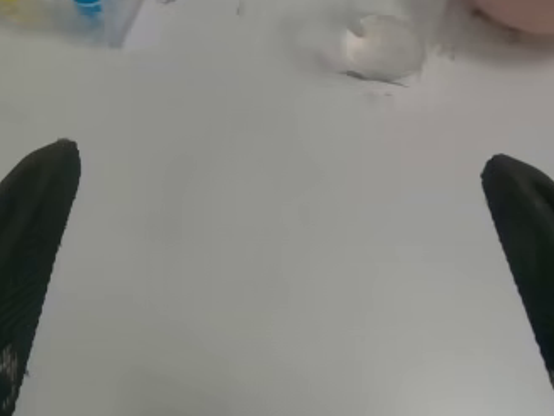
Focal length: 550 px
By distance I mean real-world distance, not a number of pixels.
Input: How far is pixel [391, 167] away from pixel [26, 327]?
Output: 31.6 cm
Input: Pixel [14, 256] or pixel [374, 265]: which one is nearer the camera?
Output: pixel [14, 256]
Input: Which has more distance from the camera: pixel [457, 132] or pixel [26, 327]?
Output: pixel [457, 132]
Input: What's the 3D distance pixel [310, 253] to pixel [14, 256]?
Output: 26.7 cm
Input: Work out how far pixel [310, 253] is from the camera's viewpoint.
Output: 34.2 cm
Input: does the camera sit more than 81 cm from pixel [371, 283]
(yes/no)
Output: no
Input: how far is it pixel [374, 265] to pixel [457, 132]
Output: 12.3 cm
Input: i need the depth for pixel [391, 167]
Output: 37.6 cm
